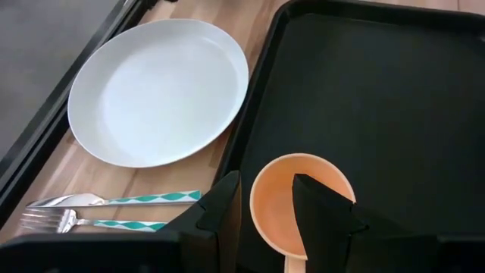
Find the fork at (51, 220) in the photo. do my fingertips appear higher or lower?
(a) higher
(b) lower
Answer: a
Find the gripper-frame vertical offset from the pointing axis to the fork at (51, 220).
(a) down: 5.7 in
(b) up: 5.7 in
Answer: a
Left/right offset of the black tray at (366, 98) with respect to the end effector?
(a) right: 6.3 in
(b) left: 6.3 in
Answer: a
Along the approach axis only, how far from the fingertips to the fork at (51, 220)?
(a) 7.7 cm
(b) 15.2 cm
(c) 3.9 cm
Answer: b
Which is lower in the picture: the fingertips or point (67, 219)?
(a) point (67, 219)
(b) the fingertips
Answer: a
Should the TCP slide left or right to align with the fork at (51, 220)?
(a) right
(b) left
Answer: b
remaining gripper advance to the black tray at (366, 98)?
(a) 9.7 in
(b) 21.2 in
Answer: a
